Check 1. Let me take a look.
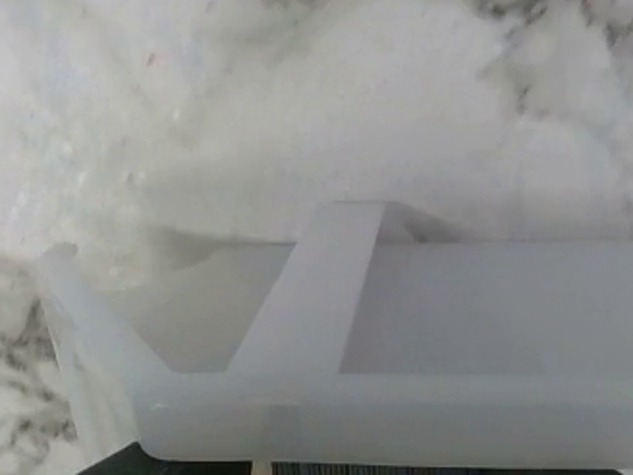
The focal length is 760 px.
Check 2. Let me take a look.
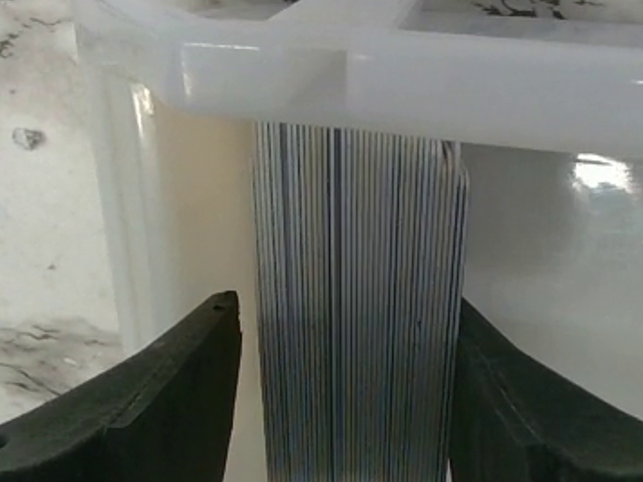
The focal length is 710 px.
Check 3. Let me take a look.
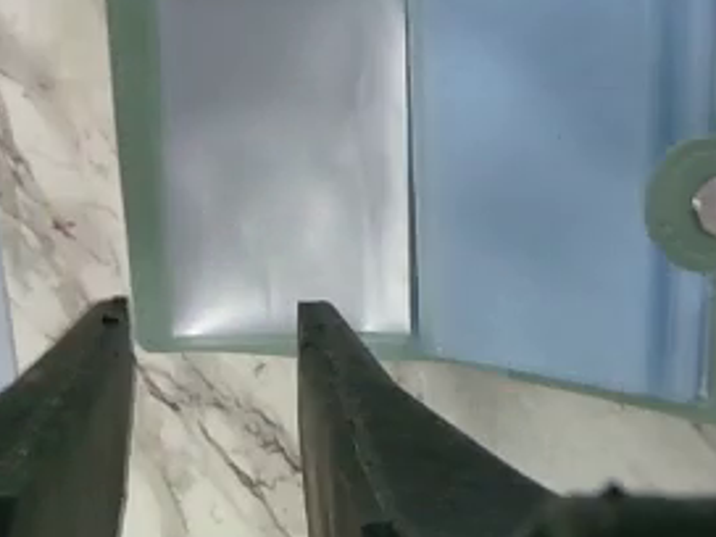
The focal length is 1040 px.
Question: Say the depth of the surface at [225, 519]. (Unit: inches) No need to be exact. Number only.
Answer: 13

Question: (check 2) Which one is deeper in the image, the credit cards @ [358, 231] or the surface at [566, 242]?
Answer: surface at [566, 242]

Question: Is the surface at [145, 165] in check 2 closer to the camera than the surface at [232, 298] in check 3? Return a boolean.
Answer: True

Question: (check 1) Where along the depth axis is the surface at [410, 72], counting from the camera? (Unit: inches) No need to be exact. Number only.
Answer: 6

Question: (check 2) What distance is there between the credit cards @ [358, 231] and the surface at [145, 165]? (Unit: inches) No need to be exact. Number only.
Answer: 3

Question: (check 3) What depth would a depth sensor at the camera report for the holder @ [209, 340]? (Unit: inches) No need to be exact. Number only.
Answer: 10

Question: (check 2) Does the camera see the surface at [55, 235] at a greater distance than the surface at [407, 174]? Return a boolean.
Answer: True

